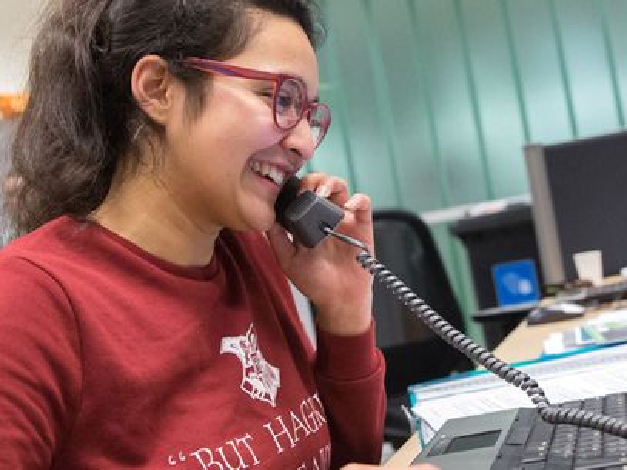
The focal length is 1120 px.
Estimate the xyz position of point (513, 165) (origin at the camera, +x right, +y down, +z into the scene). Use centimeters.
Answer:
(85, -29, 470)

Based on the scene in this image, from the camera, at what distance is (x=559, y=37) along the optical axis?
179 inches

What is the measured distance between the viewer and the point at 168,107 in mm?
1011

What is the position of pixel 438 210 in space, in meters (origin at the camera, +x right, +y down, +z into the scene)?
(0.54, -0.11, 4.82)

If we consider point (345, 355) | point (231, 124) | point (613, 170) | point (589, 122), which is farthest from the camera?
point (589, 122)

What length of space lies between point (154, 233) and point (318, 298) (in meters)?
0.25

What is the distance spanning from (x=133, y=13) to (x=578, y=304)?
1.49 meters

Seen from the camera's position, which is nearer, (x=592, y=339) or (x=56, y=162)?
(x=56, y=162)

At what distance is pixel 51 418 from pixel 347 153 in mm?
4176

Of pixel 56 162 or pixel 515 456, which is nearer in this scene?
pixel 515 456

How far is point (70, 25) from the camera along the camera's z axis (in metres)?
1.06

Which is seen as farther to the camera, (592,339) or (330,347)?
(592,339)

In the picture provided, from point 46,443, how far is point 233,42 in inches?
15.3

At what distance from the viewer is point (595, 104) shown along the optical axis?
14.9ft

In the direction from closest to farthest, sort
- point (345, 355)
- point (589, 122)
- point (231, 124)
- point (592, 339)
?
point (231, 124), point (345, 355), point (592, 339), point (589, 122)

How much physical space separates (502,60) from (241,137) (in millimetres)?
3837

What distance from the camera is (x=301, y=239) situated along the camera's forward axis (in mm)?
1203

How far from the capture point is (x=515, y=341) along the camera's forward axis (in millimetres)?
1841

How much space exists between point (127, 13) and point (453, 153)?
12.6 feet

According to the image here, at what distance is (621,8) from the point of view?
4.47m

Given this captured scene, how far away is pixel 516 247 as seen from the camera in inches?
141

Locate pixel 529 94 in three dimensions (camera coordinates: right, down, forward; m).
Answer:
(0.90, -0.58, 4.64)

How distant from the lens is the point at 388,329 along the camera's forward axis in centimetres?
261
